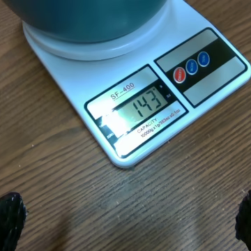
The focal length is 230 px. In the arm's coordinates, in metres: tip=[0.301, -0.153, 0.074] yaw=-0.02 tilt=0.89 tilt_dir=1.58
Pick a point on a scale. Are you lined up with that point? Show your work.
Scale: pixel (79, 77)
Where the gripper would land if it went straight down: (137, 216)
Gap right in the image ≈ -0.050 m
Gap up in the image ≈ 0.110 m
Image right, in the arm's axes = (cos(yaw), sin(yaw)) = (cos(-0.02), sin(-0.02)) = (1.000, -0.020)
Image up, in the arm's axes = (-sin(yaw), cos(yaw)) = (0.020, 1.000)
Move = gap right × image right + gap up × image up = -0.050 × (1.000, -0.020) + 0.110 × (0.020, 1.000) = (-0.048, 0.111) m
New position = tip + move = (0.301, -0.153) + (-0.048, 0.111) = (0.253, -0.042) m
Distance to move = √((-0.048)² + 0.111²) = 0.121 m
Lined up (within 0.02 m)? 0.121 ≥ 0.02, so no
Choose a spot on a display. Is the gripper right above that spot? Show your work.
Display: pixel (145, 104)
Where the gripper would land if it went straight down: (137, 216)
Gap right in the image ≈ 0.006 m
Gap up in the image ≈ 0.084 m
Image right, in the arm's axes = (cos(yaw), sin(yaw)) = (cos(-0.02), sin(-0.02)) = (1.000, -0.020)
Image up, in the arm's axes = (-sin(yaw), cos(yaw)) = (0.020, 1.000)
Move = gap right × image right + gap up × image up = 0.006 × (1.000, -0.020) + 0.084 × (0.020, 1.000) = (0.008, 0.084) m
New position = tip + move = (0.301, -0.153) + (0.008, 0.084) = (0.309, -0.069) m
Distance to move = √(0.008² + 0.084²) = 0.084 m
Lined up (within 0.02 m)? 0.084 ≥ 0.02, so no
